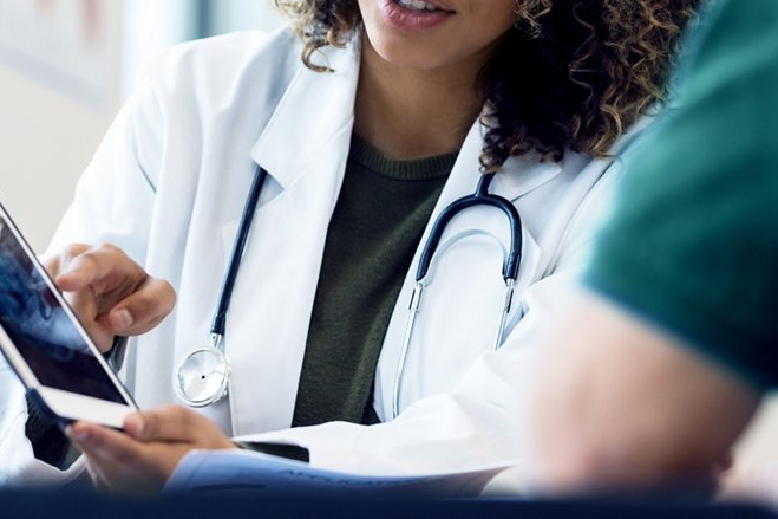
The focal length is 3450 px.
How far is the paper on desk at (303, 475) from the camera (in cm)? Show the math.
Edge pixels: (175, 468), (502, 473)
Real size ≈ 24.1 cm
Size in pixels = √((502 − 175)² + (473 − 468)²) = 327 px
Depth = focal length × real size ÷ size in pixels = 3450 × 24.1 ÷ 327 = 254.3 cm
